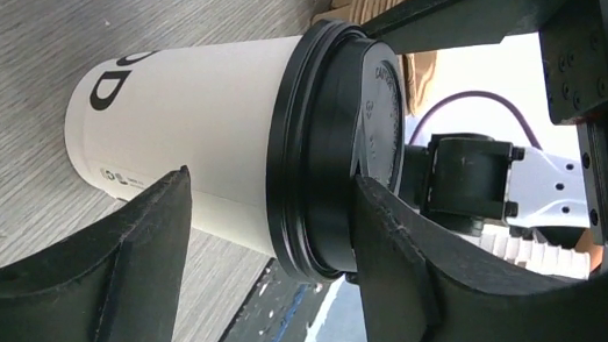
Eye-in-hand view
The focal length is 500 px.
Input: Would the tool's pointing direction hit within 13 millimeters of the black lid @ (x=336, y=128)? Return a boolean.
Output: false
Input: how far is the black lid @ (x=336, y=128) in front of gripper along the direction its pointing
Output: Still 0.6 centimeters.
